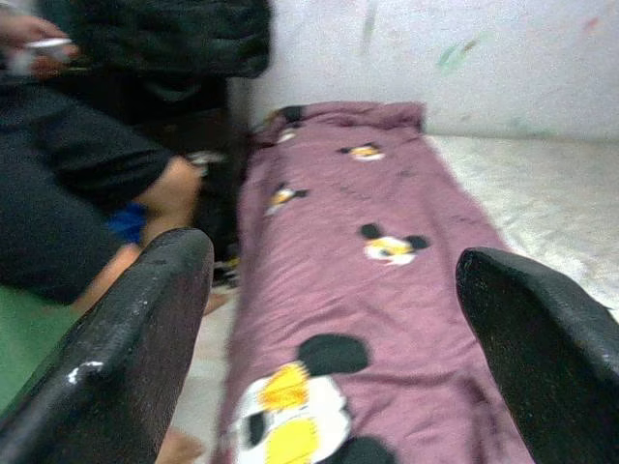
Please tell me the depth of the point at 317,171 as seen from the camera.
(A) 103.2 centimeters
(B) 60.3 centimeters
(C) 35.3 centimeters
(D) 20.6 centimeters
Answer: (A)
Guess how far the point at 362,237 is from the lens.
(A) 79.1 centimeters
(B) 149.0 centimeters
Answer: (A)
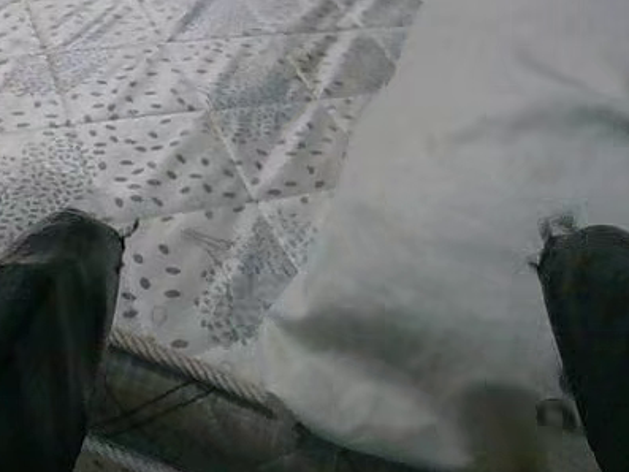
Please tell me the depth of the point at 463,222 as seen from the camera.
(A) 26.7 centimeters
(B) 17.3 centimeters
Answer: (A)
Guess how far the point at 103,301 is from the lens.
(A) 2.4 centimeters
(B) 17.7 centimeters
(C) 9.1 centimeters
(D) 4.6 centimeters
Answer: (C)
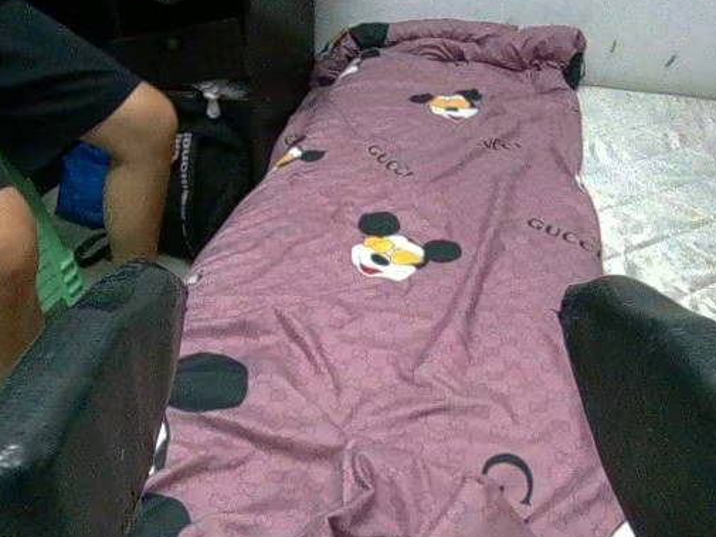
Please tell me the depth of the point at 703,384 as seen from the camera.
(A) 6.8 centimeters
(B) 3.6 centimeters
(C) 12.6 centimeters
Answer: (A)
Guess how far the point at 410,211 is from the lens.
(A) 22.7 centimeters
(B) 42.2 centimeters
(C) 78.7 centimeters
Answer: (C)
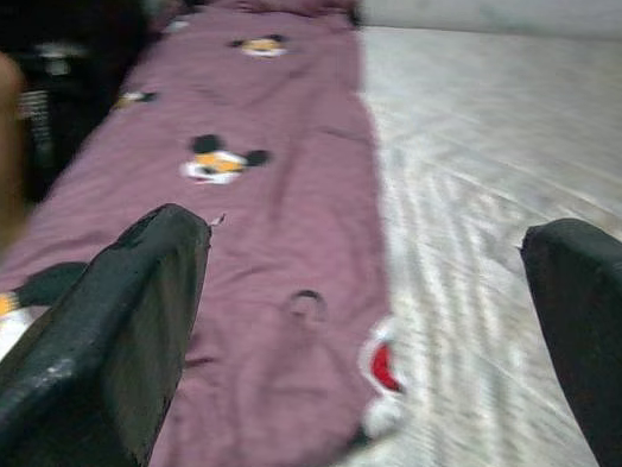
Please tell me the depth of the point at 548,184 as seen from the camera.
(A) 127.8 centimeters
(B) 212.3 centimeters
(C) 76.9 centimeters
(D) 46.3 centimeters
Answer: (C)
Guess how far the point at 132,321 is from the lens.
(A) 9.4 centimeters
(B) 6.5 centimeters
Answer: (B)
